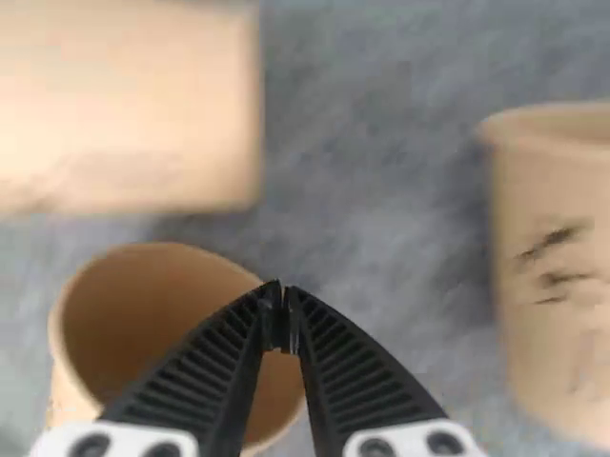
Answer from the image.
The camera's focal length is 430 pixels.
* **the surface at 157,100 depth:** 0.094 m
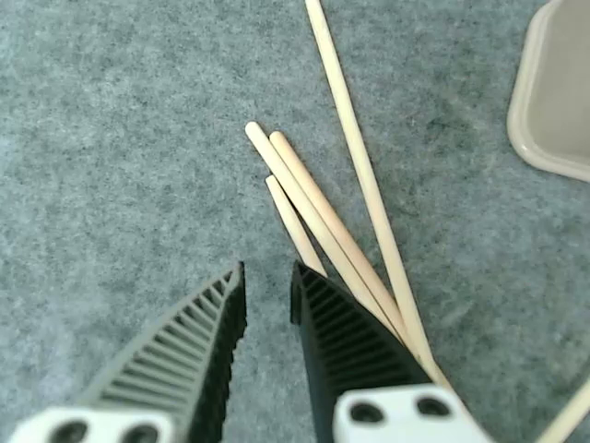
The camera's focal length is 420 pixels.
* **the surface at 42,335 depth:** 0.152 m
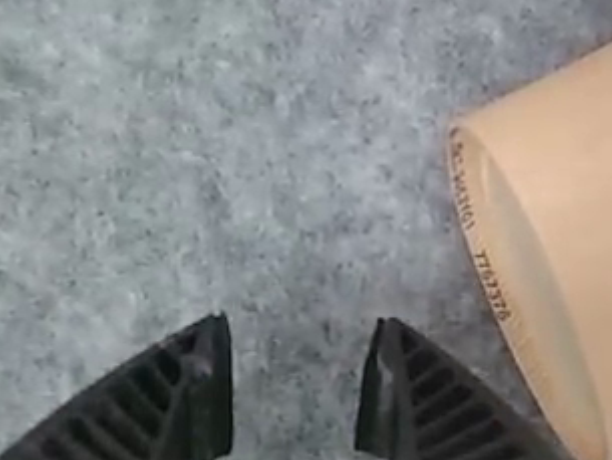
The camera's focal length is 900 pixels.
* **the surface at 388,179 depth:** 0.156 m
